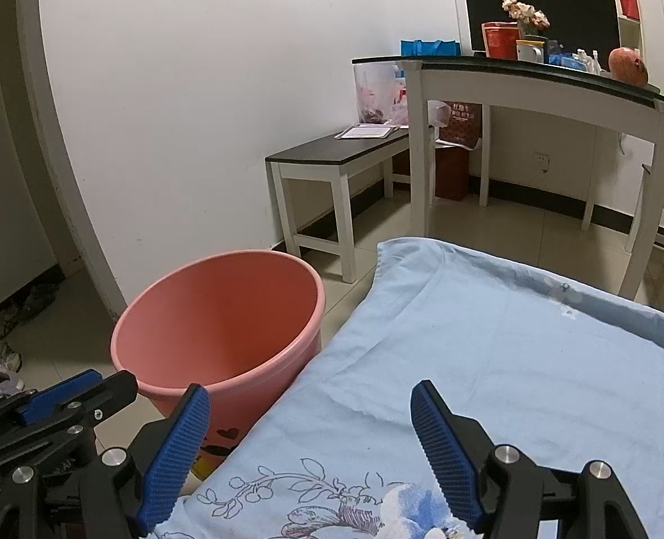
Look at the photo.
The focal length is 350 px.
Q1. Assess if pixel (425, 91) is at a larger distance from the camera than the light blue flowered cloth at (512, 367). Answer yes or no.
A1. yes

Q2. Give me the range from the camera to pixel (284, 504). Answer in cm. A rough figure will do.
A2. 18

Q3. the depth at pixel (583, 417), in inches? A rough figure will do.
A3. 8

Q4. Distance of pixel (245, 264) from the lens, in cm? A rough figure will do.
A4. 41

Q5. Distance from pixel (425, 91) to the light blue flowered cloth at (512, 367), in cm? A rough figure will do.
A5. 67

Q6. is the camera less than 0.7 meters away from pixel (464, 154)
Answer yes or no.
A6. no

